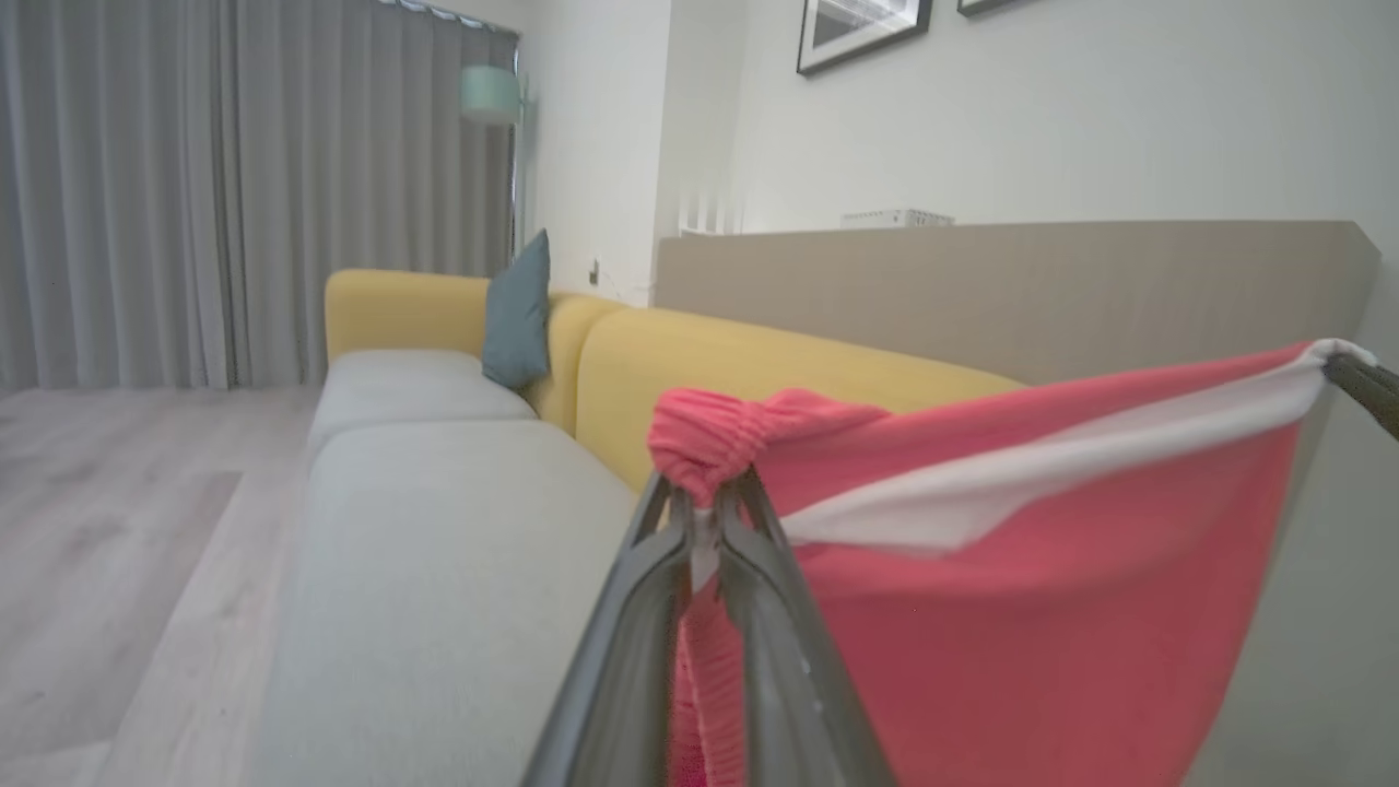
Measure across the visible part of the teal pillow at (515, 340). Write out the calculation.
True size ≈ 41.6 cm
Endpoints: (515, 258), (515, 388)
Apparent size = 388 - 258 = 130 px
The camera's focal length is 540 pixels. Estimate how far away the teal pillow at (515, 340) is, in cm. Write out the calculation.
Distance = focal length × true size / apparent size = 540 × 41.6 / 130 = 172.8 cm
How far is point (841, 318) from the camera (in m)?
1.08
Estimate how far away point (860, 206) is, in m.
1.35
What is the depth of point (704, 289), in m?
1.51
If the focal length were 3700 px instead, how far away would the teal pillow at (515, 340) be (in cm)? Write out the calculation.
Distance = focal length × true size / apparent size = 3700 × 41.6 / 130 = 1184.0 cm
